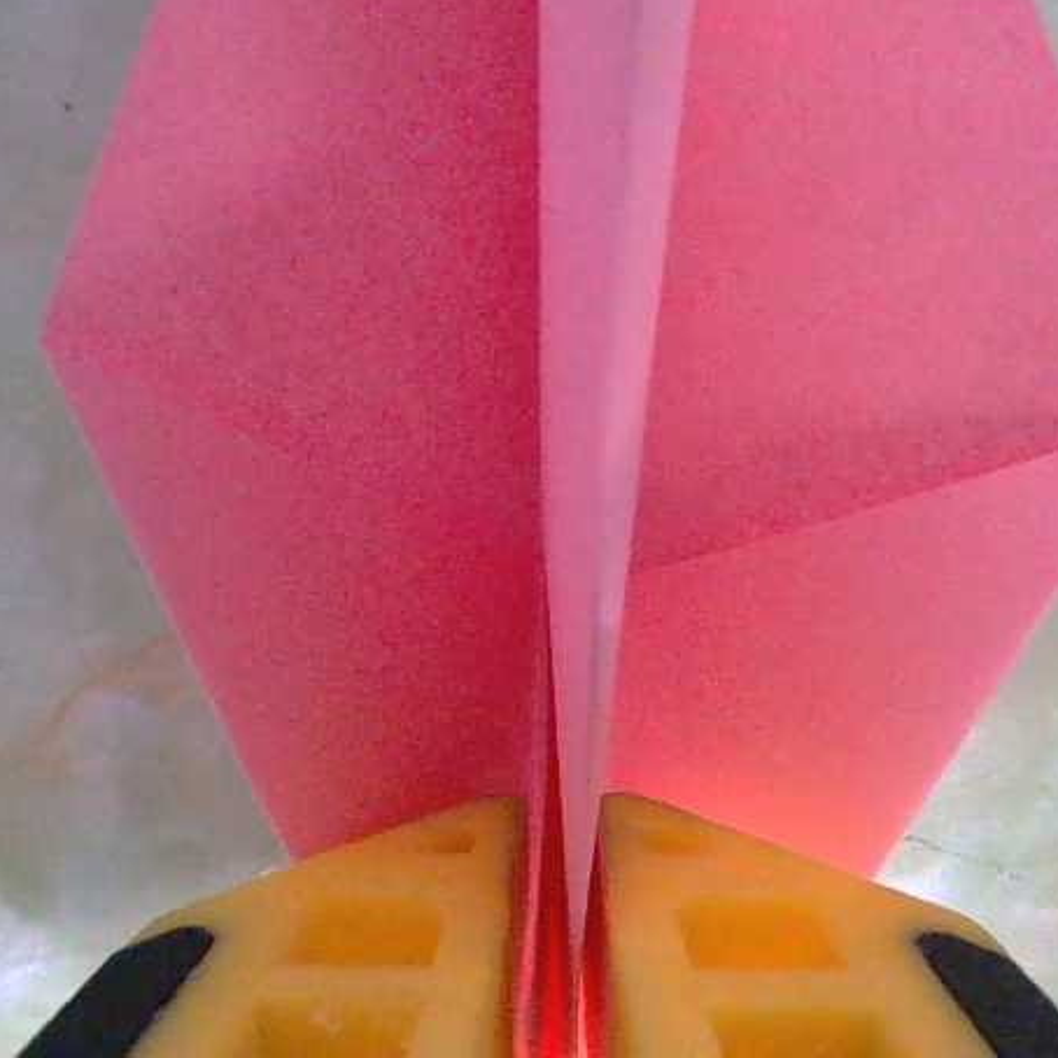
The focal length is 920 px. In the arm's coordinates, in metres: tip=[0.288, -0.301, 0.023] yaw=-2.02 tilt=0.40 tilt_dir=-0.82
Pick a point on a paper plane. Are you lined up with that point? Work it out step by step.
Paper plane: at (364, 406)
Spot straight below the gripper: (560, 784)
Gap right in the image ≈ -0.020 m
Gap up in the image ≈ 0.039 m
Image right, in the arm's axes = (cos(yaw), sin(yaw)) = (cos(-2.02), sin(-2.02)) = (-0.434, -0.901)
Image up, in the arm's axes = (-sin(yaw), cos(yaw)) = (0.901, -0.434)
Move = gap right · image right + gap up · image up = -0.020 · (-0.434, -0.901) + 0.039 · (0.901, -0.434) = (0.044, 0.001) m
New position = tip + move = (0.288, -0.301) + (0.044, 0.001) = (0.332, -0.300) m
Distance to move = √(0.044² + 0.001²) = 0.044 m
Lined up (within 0.02 m)? 0.044 ≥ 0.02, so no
